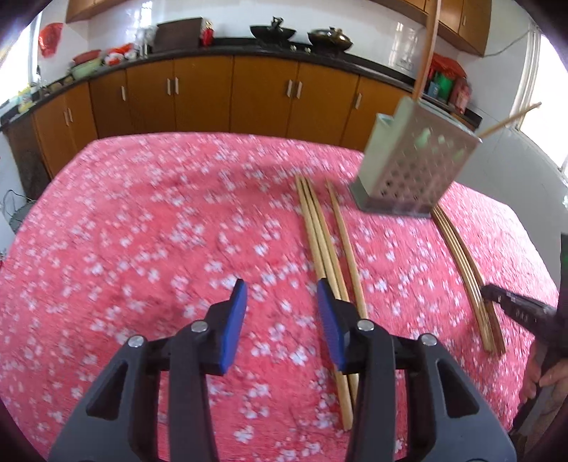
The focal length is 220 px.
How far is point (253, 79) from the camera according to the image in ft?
3.383

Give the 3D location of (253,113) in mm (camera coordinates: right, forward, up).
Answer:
(-183, 1206, 731)

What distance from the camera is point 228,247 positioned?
18.1 cm

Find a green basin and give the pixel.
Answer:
(85, 67)

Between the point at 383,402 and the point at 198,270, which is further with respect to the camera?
the point at 198,270

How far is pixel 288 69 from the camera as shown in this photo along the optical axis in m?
0.993

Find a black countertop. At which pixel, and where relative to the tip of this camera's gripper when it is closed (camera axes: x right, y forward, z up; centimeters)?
(212,53), offset (-39.6, 75.0, 104.5)

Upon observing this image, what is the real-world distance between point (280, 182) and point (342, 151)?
0.507ft

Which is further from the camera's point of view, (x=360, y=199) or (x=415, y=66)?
(x=415, y=66)

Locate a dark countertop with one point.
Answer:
(117, 65)

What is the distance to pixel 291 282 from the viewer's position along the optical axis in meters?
0.169

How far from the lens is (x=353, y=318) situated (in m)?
0.083

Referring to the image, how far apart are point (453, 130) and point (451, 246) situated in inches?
6.00

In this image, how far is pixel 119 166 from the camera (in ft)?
0.767

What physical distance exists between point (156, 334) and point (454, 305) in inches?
10.78

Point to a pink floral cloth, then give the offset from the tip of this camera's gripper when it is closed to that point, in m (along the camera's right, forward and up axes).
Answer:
(141, 227), offset (-0.134, 0.046, 0.039)

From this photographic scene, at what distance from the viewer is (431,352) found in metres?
0.056

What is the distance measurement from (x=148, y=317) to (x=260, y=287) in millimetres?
89

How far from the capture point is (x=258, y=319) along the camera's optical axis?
14.4 centimetres

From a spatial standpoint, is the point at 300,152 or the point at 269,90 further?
the point at 269,90

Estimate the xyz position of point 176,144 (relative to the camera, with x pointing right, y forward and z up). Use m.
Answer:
(-0.160, 0.284, 0.133)
